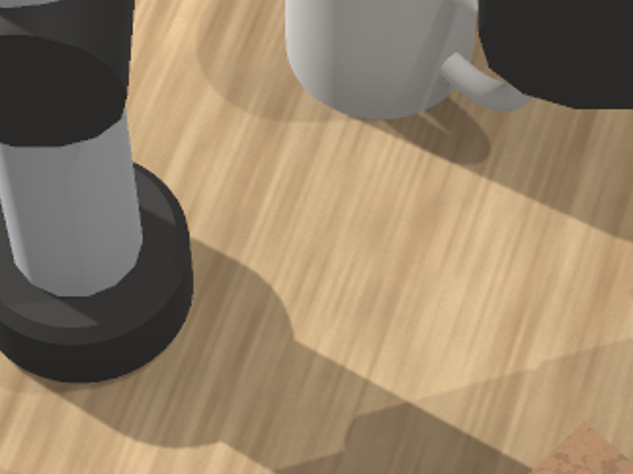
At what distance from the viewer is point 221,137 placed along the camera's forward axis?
0.824 meters

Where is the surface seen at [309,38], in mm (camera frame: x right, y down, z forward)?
(-2, -67, 804)

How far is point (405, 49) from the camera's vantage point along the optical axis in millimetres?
792

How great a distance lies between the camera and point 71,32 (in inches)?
24.34

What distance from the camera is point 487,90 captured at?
2.627ft

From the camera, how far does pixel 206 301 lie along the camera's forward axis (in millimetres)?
791

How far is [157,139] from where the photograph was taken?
824 millimetres

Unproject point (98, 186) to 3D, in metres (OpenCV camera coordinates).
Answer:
(-0.064, -0.015, 0.702)

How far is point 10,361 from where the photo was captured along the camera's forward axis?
780 mm

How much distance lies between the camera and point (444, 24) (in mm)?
790
